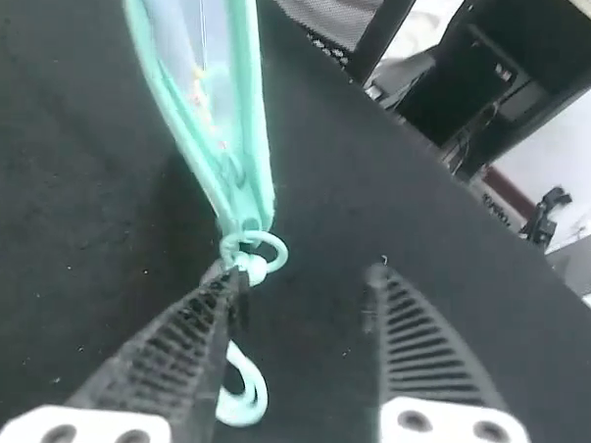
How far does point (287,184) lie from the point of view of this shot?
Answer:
37.9 centimetres
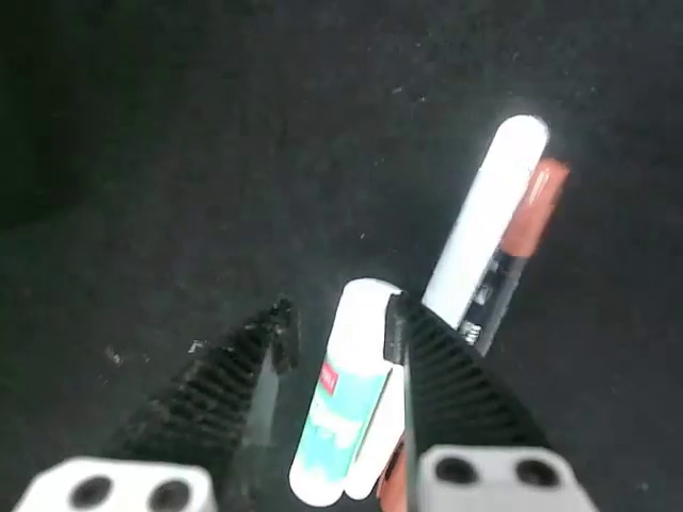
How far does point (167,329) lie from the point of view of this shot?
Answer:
15.5 centimetres
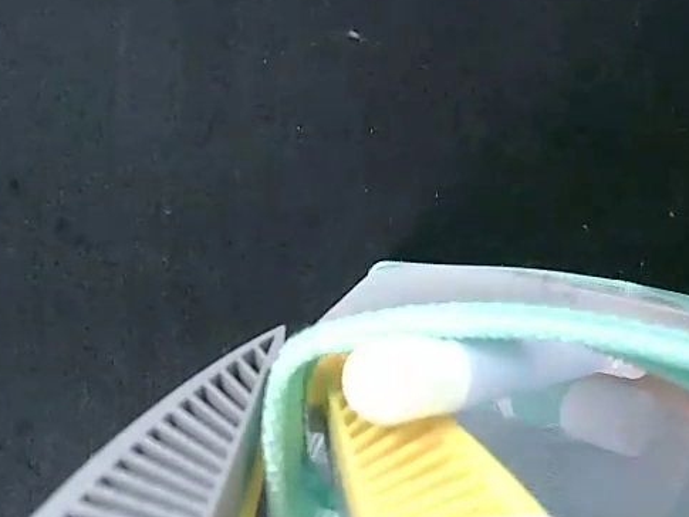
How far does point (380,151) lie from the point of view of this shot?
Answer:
25.7 centimetres
